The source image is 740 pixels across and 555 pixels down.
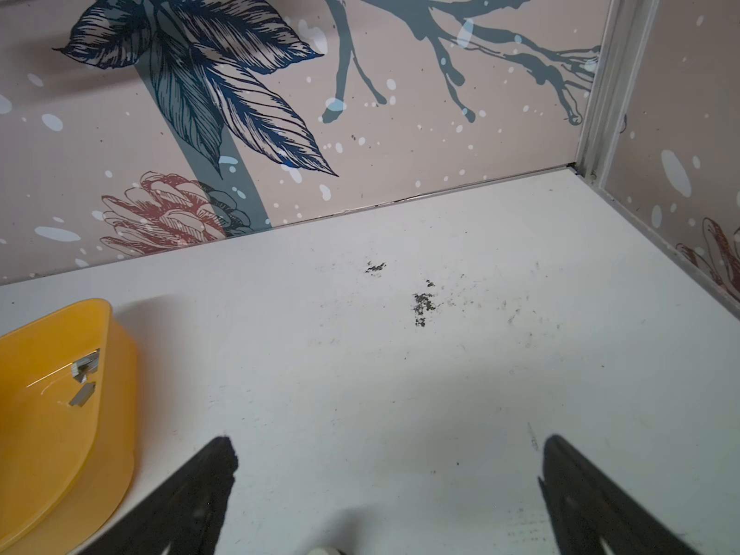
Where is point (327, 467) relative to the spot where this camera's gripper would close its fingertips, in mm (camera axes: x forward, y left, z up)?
(168, 39, -98)

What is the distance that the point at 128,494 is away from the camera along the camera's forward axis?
0.929 ft

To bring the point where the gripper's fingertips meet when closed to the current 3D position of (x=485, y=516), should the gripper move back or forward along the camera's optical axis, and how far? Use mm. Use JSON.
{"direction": "forward", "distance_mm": 123}

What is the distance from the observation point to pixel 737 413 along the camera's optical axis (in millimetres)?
223

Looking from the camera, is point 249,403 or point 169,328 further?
point 169,328

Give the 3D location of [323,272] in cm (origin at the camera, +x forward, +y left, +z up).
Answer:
(43.7, 6.3, 0.7)

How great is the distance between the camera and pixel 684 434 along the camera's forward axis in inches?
8.74

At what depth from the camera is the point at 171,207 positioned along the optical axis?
22.09 inches

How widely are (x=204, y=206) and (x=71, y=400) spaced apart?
1.039ft

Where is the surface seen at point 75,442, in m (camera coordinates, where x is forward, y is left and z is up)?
(0.328, 0.290, -0.152)

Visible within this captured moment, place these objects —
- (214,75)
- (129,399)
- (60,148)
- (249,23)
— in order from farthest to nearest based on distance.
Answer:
(60,148)
(214,75)
(249,23)
(129,399)

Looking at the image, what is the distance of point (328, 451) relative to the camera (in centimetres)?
27.3

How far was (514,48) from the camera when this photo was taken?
424 mm

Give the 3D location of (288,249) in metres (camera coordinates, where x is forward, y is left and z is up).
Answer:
(0.492, 0.125, 0.042)

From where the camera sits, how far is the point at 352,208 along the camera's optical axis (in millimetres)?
569

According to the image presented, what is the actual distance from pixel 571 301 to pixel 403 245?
0.708 feet

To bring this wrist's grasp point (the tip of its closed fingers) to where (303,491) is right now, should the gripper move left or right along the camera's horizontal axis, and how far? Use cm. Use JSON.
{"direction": "left", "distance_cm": 5.7}

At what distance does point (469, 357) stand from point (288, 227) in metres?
0.363

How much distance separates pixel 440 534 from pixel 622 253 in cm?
34.1

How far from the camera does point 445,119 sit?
48.3 centimetres

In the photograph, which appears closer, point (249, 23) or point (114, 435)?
point (114, 435)

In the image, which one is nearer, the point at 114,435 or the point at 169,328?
the point at 114,435

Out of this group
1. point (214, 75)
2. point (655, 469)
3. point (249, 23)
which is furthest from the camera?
point (214, 75)

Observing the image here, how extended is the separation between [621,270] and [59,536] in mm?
545

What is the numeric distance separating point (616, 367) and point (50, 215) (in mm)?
833

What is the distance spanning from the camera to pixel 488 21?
40.6cm

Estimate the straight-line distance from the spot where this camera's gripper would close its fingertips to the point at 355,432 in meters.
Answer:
0.200
